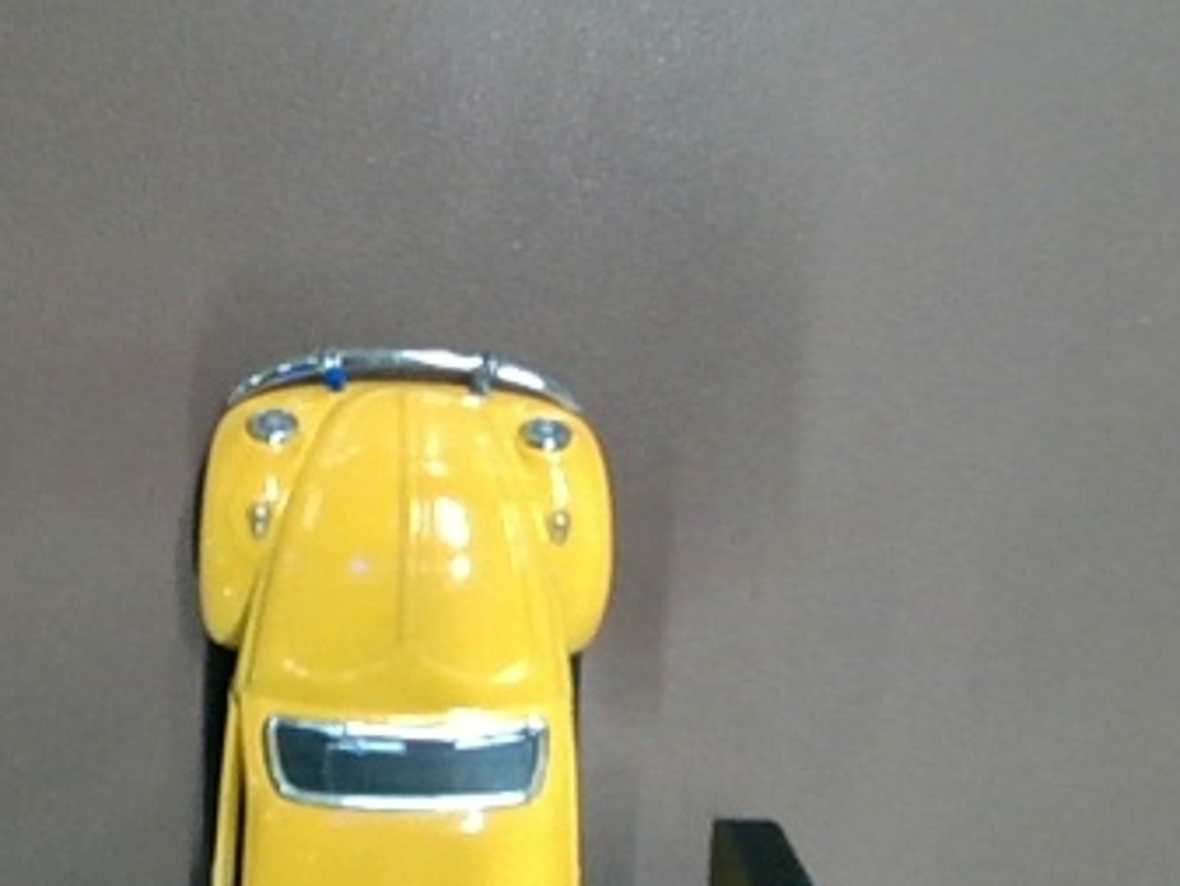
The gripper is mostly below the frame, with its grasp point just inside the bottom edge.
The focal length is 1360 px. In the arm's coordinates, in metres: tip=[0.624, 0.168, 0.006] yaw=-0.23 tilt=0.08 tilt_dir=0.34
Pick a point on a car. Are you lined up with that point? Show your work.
Car: pixel (397, 807)
Spot straight below the gripper: (325, 848)
Error right in the image: about 0.008 m
Error up in the image: about 0.016 m
Image right, in the arm's axes = (cos(yaw), sin(yaw)) = (cos(-0.23), sin(-0.23)) = (0.974, -0.228)
Image up, in the arm's axes = (-sin(yaw), cos(yaw)) = (0.228, 0.974)
Move = error right * image right + error up * image up = 0.008 * (0.974, -0.228) + 0.016 * (0.228, 0.974) = (0.011, 0.014) m
Goal = tip + move = (0.624, 0.168) + (0.011, 0.014) = (0.635, 0.182) m
Distance to move = sqrt(0.011^2 + 0.014^2) = 0.018 m
Lined up (within 0.02 m)? 0.018 < 0.02, so yes
